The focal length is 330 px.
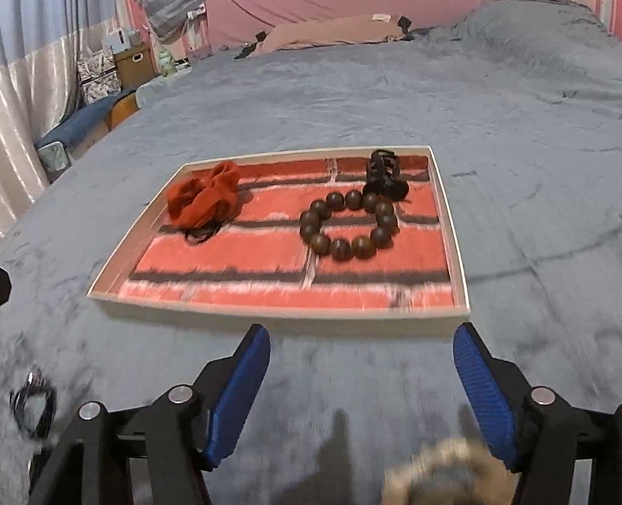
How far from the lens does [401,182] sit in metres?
0.328

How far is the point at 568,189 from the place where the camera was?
31.0cm

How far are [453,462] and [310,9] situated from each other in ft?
6.129

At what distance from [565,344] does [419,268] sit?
0.138 meters

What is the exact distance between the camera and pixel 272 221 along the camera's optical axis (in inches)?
14.03

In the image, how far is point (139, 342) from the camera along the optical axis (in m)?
0.260

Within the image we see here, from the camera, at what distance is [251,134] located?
0.565 meters

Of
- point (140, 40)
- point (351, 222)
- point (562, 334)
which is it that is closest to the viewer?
point (562, 334)

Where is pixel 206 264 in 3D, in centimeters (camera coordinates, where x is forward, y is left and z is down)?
(32.3, 10.4, 1.2)

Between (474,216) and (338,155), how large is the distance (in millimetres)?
177

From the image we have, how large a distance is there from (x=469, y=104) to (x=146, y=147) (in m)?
0.670

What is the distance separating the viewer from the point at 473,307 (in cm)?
23.5

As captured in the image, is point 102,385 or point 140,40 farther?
point 140,40

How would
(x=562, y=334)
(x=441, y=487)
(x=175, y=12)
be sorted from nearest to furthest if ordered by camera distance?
(x=441, y=487), (x=562, y=334), (x=175, y=12)

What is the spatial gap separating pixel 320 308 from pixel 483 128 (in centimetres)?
41.5

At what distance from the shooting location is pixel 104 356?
0.254 m

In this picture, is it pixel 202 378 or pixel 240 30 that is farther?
pixel 240 30

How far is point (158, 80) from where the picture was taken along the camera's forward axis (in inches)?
65.62

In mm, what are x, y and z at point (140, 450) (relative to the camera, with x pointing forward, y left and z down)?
(65, 45, 49)

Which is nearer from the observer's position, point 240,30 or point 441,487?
point 441,487

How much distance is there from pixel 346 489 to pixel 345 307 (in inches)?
5.47

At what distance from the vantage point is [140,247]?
0.350m

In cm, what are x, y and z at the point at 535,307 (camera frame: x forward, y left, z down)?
(21.7, -17.5, 4.5)
